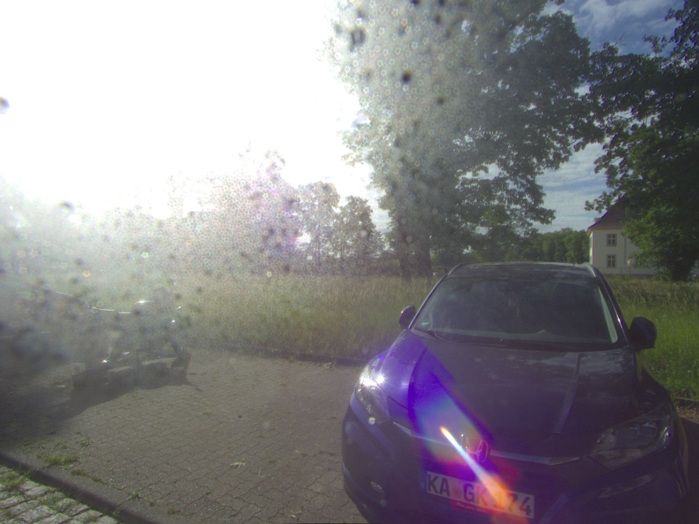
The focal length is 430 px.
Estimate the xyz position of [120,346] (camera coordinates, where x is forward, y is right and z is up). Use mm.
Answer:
(6383, -3511, -1239)

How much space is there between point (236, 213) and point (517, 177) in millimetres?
42166

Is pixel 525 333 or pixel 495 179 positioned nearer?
pixel 525 333

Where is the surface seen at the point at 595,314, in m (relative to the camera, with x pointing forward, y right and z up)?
(4.52, 2.52, -0.52)

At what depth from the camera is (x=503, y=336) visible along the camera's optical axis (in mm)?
4012

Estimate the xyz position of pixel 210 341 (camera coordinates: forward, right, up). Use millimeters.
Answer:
(8190, -2707, -1491)

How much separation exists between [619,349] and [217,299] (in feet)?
25.2

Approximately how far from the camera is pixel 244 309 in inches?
349

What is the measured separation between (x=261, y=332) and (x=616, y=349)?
232 inches

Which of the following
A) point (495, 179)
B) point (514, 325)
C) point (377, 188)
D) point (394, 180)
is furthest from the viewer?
point (377, 188)

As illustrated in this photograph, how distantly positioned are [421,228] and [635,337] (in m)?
20.1

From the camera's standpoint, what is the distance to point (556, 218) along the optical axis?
86.8ft

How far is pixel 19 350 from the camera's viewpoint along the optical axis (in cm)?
763

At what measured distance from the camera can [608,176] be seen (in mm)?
46195

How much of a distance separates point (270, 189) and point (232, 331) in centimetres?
4712

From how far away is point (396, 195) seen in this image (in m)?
22.0

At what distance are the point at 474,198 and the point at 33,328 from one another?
86.6ft

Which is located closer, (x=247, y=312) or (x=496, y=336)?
(x=496, y=336)

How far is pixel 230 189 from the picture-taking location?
2278 inches

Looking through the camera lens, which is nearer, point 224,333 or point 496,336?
point 496,336

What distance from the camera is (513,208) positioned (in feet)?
92.5

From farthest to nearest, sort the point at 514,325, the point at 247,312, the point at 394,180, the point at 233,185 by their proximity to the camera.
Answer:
the point at 233,185 → the point at 394,180 → the point at 247,312 → the point at 514,325

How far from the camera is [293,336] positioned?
789 cm
